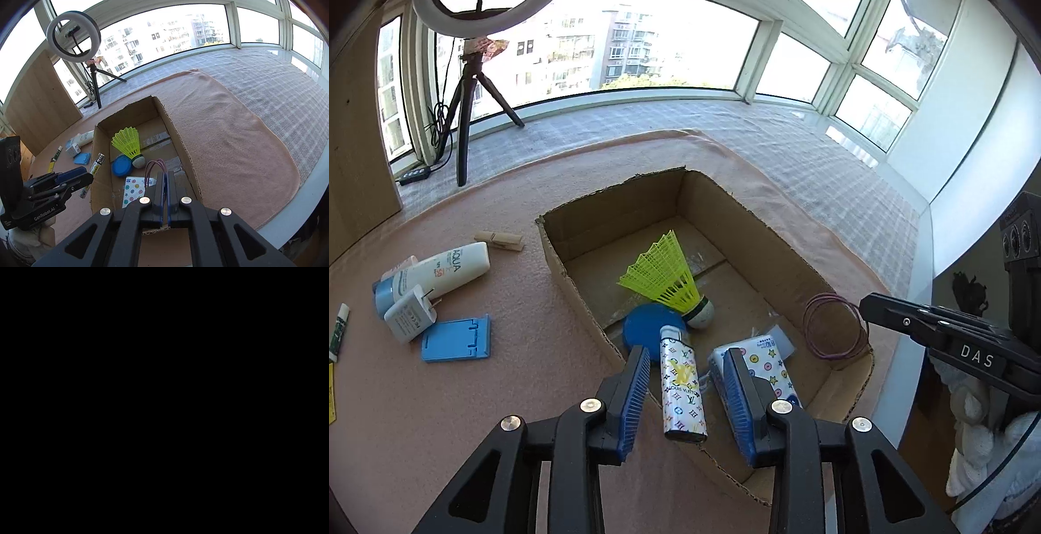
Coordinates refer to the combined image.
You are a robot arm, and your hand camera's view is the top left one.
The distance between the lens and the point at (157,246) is 16.0 cm.
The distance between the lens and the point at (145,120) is 32.1 cm.
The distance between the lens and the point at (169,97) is 36.6 cm.
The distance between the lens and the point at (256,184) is 17.1 cm.
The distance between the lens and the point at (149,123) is 31.6 cm.
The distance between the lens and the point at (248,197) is 16.5 cm.
